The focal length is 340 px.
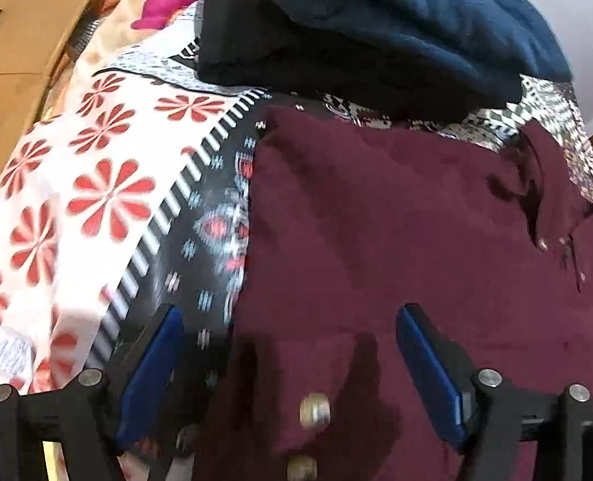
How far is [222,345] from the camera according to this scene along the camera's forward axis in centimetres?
13.7

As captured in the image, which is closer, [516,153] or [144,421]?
[144,421]

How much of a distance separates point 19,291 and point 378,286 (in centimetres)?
17.8

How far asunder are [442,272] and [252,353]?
0.102 meters

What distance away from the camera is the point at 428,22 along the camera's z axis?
0.154 metres

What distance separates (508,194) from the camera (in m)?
0.221

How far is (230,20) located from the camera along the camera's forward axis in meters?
0.184

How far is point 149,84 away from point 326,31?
11.4 cm

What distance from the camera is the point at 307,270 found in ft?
0.482

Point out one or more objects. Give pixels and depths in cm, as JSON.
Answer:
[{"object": "maroon button-up shirt", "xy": [428, 251], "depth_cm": 16.4}, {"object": "patterned bedcover", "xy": [95, 195], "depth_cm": 12.9}]

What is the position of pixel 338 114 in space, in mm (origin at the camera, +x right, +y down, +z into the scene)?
(29, -88, 225)

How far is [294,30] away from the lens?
17.5cm

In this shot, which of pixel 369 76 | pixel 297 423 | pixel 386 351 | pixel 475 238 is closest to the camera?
pixel 297 423

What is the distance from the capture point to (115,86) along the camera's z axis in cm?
17.8

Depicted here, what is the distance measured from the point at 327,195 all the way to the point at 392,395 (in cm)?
9.5

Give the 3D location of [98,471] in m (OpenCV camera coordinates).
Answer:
(-0.036, 0.044, 0.045)

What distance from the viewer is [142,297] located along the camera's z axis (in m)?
0.127

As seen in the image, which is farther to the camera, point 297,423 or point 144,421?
point 297,423
